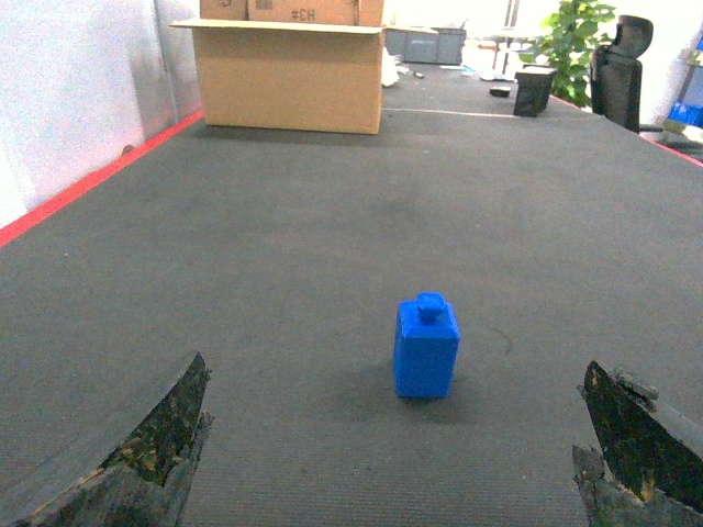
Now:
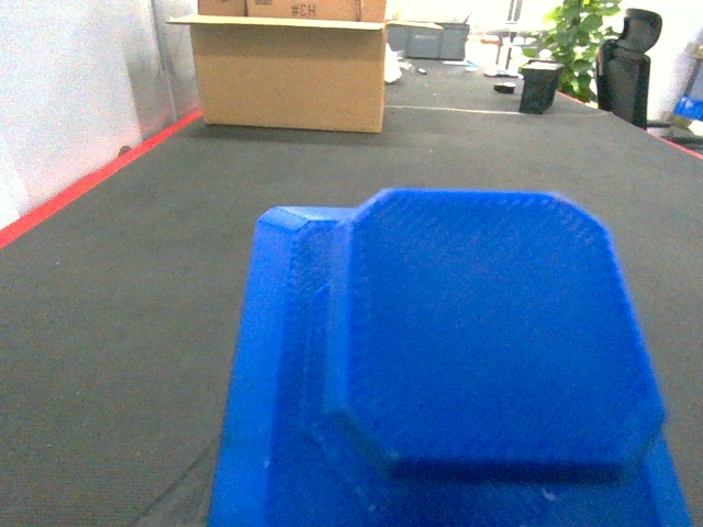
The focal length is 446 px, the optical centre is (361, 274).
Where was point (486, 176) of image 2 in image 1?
[479, 175]
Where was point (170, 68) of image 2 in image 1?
[172, 70]
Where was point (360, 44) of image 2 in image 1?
[358, 48]
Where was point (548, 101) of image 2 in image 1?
[542, 105]
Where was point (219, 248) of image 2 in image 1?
[220, 242]
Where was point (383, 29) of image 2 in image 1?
[380, 33]
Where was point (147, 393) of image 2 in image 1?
[153, 372]
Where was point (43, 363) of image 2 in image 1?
[53, 345]
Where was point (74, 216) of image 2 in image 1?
[79, 211]
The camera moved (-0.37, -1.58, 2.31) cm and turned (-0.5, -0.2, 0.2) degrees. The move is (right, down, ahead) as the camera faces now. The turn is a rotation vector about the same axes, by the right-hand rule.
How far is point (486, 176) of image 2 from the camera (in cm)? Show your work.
In image 1: (479, 175)
Lens distortion: small
With the camera's turn undone = (479, 175) rotated by (0.5, 0.2, -0.2) degrees = (481, 170)
Shift in y = 170 - 176 = -6 px, too small to triangulate
Estimated depth ≈ 89.3 cm
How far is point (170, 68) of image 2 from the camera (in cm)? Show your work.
In image 1: (172, 70)
Lens distortion: small
With the camera's turn undone = (172, 70) rotated by (0.5, 0.2, -0.2) degrees = (172, 66)
Shift in x = 172 - 170 = 2 px, too small to triangulate
Estimated depth ≈ 114.8 cm
